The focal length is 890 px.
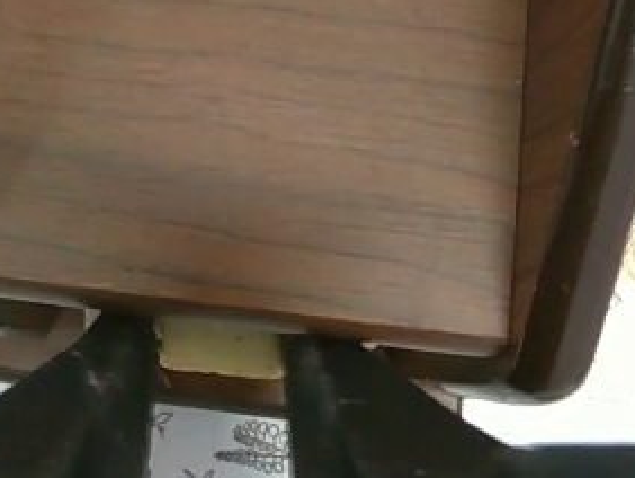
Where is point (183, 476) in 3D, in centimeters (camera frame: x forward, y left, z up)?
(18.5, 2.8, -4.9)

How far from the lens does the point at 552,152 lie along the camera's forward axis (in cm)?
10.1

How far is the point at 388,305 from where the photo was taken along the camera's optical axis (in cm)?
10.6

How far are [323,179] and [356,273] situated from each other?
0.012 metres

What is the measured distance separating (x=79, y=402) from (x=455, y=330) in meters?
0.044

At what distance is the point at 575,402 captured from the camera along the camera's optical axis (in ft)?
0.644

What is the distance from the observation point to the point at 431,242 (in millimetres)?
107

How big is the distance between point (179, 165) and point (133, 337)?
0.080 ft

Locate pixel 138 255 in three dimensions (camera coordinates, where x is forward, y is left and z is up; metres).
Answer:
(0.102, 0.021, -0.002)

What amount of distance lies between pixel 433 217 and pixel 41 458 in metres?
0.054

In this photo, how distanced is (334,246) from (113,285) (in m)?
0.026

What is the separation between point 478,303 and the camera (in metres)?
0.107

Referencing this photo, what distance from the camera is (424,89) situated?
10.9 centimetres

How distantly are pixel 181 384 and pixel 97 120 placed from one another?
84mm

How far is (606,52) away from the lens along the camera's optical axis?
0.091 m

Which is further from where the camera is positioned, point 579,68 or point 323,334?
point 323,334

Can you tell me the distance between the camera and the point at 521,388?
0.108 m

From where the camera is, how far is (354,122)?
0.108 m

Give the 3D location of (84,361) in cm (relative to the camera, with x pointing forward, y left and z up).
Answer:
(10.3, 2.8, -1.4)
